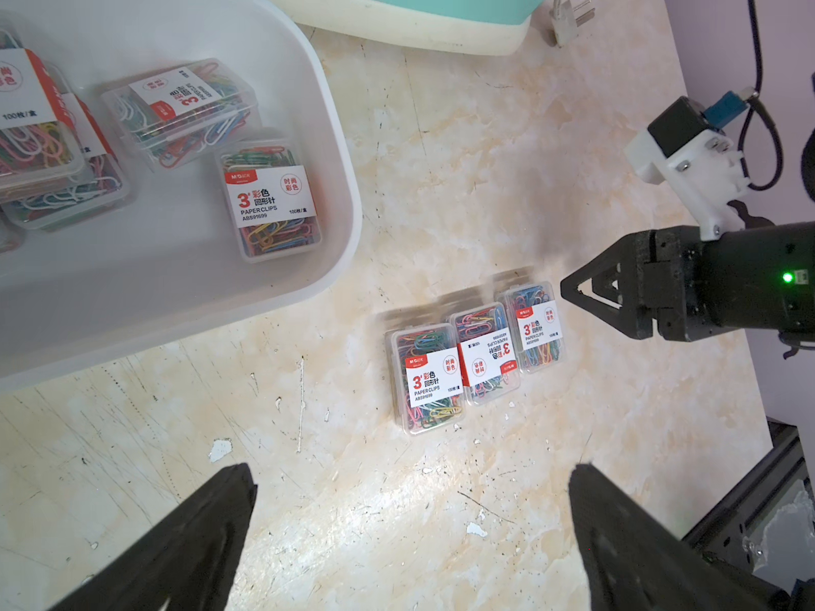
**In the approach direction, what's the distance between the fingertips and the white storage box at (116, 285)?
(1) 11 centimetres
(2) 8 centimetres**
1

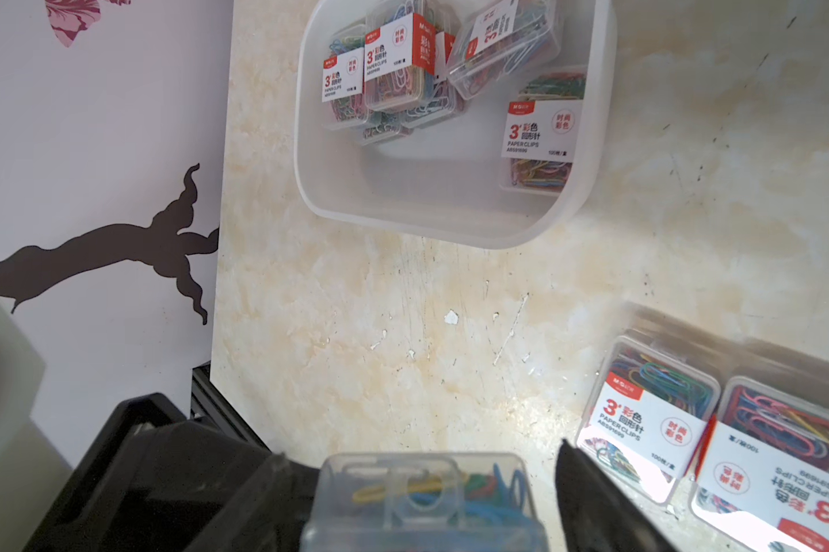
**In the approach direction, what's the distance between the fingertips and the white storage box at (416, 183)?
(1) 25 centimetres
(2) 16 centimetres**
1

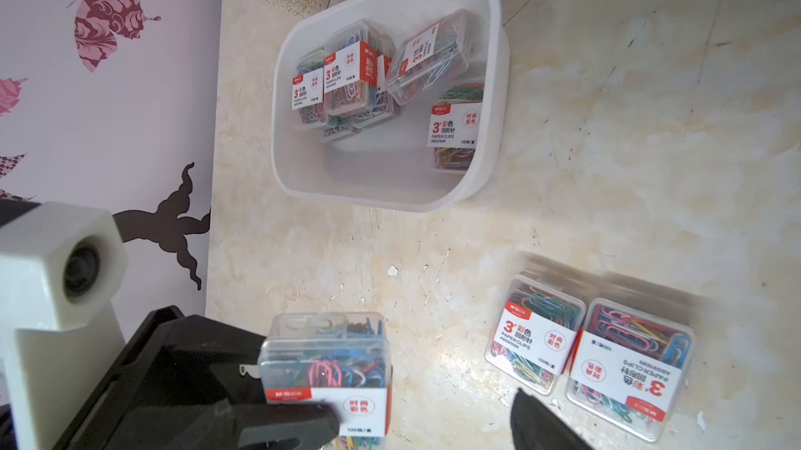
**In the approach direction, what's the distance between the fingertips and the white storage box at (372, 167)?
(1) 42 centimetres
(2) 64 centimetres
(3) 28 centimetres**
3

